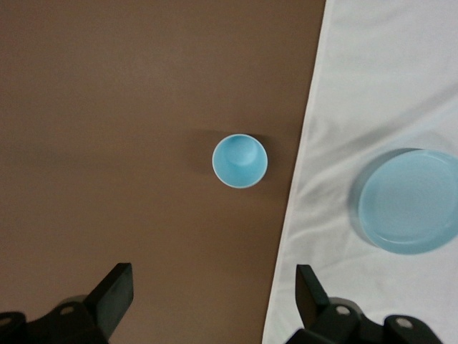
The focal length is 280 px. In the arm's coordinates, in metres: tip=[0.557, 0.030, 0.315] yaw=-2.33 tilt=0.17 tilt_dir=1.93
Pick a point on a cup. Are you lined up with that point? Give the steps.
Cup: pixel (239, 160)
Where the gripper would land: (237, 169)
Error right in the image ≈ 0.002 m
Error up in the image ≈ 0.012 m
Image right, in the arm's axes = (cos(yaw), sin(yaw)) = (cos(-2.33), sin(-2.33)) = (-0.688, -0.725)
Image up, in the arm's axes = (-sin(yaw), cos(yaw)) = (0.725, -0.688)
Move = error right × image right + error up × image up = 0.002 × (-0.688, -0.725) + 0.012 × (0.725, -0.688) = (0.007, -0.010) m
New position = tip + move = (0.557, 0.030) + (0.007, -0.010) = (0.564, 0.020) m
Length of the move = √(0.007² + (-0.010)²) = 0.012 m
Lined up (within 0.02 m)? 0.012 < 0.02, so yes
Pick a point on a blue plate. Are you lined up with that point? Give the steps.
Blue plate: pixel (408, 201)
Where the gripper would land: (237, 169)
Error right in the image ≈ 0.287 m
Error up in the image ≈ -0.061 m
Image right, in the arm's axes = (cos(yaw), sin(yaw)) = (cos(-2.33), sin(-2.33)) = (-0.688, -0.725)
Image up, in the arm's axes = (-sin(yaw), cos(yaw)) = (0.725, -0.688)
Move = error right × image right + error up × image up = 0.287 × (-0.688, -0.725) + (-0.061) × (0.725, -0.688) = (-0.242, -0.166) m
New position = tip + move = (0.557, 0.030) + (-0.242, -0.166) = (0.315, -0.136) m
Length of the move = √((-0.242)² + (-0.166)²) = 0.293 m
Lined up (within 0.02 m)? 0.293 ≥ 0.02, so no
